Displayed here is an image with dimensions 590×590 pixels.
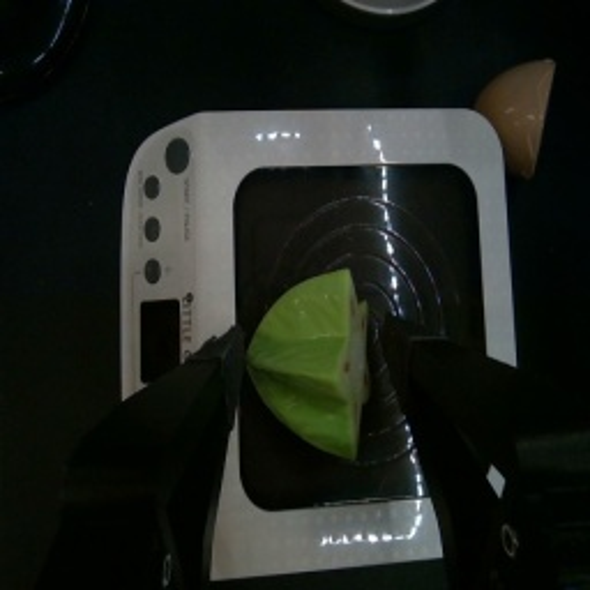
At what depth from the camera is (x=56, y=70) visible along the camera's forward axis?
0.644 feet

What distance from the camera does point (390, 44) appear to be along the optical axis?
0.683 feet

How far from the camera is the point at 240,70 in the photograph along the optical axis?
202 mm

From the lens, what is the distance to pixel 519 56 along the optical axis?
0.214 meters

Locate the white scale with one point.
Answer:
[213,254]

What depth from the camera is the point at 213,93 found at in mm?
200

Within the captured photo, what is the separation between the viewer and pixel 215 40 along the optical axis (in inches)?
7.98

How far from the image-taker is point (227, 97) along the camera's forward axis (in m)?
0.200
